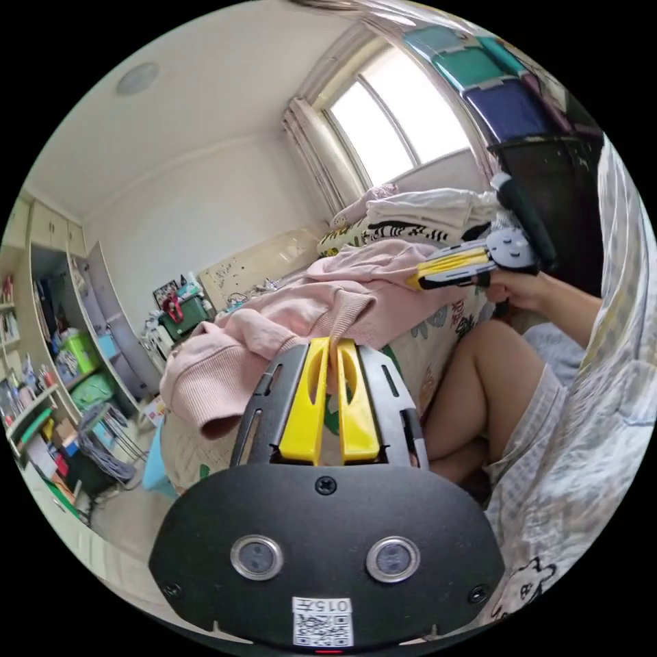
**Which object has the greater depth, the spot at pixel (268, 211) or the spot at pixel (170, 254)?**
spot at pixel (268, 211)

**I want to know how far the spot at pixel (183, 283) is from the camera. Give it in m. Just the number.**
2.54

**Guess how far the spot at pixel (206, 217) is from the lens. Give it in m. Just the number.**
2.62

